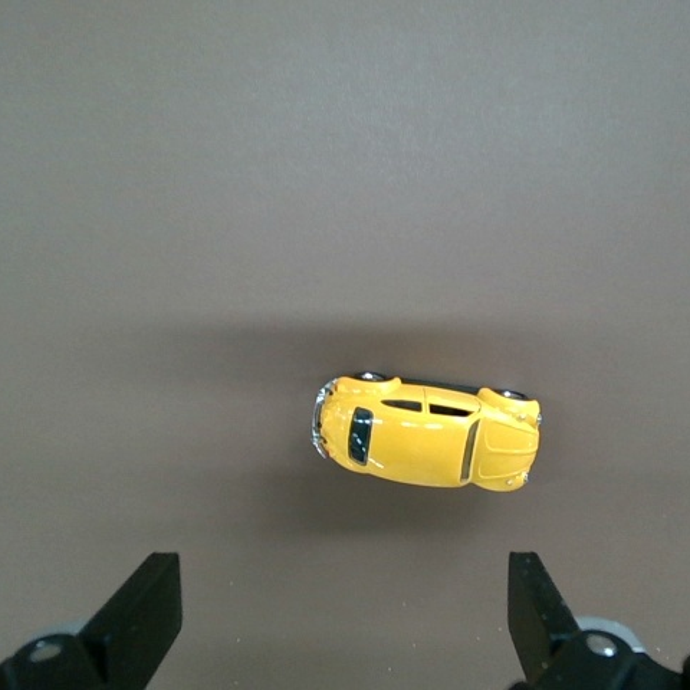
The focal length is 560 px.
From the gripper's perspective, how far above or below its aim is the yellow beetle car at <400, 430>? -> 2.0 centimeters up
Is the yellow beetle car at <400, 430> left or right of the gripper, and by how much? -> 1.9 centimeters to the right
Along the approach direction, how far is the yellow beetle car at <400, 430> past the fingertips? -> 8.5 centimeters
